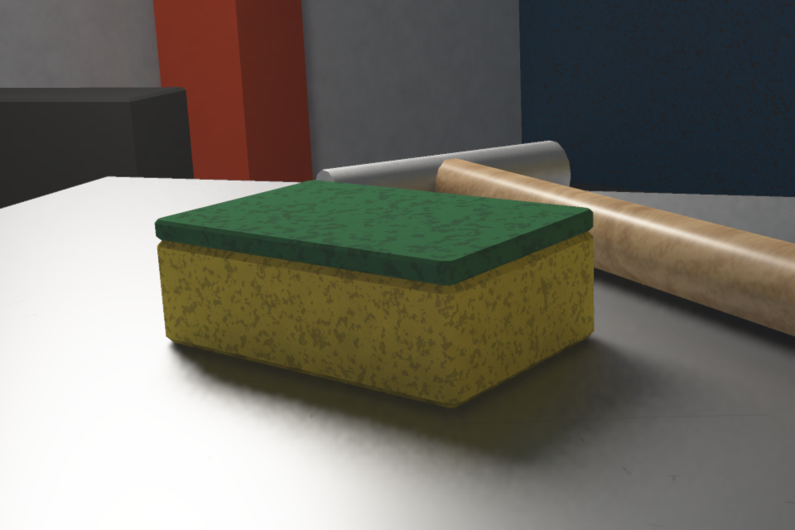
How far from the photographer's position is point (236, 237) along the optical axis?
325mm

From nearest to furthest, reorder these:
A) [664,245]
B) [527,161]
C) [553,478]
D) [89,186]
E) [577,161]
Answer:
[553,478]
[664,245]
[527,161]
[89,186]
[577,161]

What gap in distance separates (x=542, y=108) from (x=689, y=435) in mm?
4018

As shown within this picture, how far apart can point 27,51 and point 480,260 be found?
2832 mm

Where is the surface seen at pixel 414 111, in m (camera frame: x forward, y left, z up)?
(3.901, -0.056, 0.503)

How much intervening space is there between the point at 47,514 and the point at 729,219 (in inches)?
12.57

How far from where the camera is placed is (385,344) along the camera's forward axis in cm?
30.0

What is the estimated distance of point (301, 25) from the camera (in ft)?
10.900

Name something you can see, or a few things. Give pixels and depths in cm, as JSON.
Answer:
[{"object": "sponge", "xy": [381, 285], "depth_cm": 29.6}]

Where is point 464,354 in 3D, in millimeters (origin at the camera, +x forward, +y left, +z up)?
(290, -16, -22)

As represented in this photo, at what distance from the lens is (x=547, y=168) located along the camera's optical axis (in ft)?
1.690

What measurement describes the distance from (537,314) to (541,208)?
3.7 centimetres

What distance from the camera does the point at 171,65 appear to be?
122.26 inches

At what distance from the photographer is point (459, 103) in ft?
13.285

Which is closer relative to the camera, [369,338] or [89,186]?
[369,338]

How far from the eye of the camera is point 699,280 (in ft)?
1.147

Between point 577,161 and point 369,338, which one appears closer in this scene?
point 369,338

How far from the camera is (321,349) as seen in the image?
0.314m
